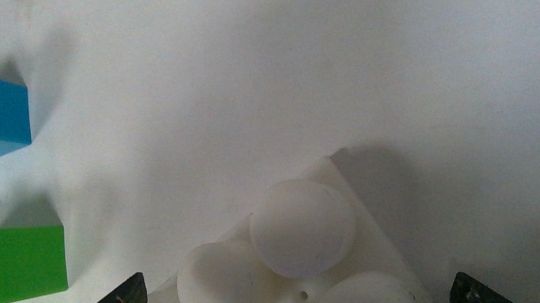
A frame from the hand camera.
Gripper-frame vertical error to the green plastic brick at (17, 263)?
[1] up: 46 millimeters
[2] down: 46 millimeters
2
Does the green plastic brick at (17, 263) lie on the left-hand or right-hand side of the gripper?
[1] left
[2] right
1
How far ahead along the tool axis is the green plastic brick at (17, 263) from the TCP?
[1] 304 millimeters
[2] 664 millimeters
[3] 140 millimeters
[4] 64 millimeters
4
